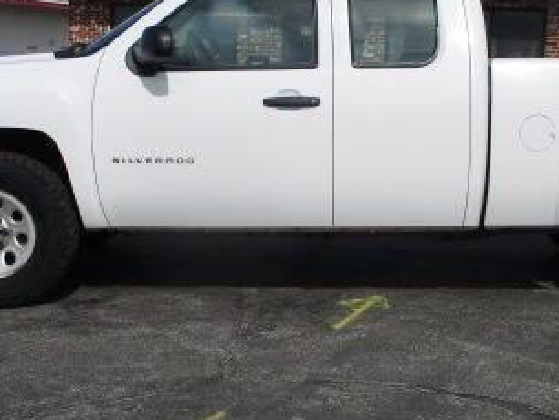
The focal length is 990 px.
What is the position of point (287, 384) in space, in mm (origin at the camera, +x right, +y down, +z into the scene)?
(38, 788, 4473)

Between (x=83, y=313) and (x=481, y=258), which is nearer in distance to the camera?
(x=83, y=313)

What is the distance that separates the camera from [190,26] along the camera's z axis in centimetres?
553

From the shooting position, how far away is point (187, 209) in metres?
5.55

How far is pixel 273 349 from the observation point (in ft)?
16.4

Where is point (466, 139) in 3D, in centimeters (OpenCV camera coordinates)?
(103, -39, 538)

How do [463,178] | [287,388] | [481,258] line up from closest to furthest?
1. [287,388]
2. [463,178]
3. [481,258]

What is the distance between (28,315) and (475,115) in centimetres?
274

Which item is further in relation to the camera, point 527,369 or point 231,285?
point 231,285

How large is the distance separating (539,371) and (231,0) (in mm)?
2608

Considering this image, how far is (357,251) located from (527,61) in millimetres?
2522

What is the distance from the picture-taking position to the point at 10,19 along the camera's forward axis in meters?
35.3

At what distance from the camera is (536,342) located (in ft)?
16.8

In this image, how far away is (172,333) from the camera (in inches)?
208

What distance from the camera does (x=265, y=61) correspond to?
5475 millimetres

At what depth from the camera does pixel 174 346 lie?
5061mm

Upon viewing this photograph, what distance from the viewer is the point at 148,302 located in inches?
234

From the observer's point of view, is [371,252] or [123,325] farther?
[371,252]

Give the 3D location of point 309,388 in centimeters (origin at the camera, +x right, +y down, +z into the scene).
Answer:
(14, 80, 442)

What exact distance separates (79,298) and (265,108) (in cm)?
169

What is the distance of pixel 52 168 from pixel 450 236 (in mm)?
2365

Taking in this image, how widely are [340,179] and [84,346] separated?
162cm

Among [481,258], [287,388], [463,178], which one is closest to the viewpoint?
[287,388]
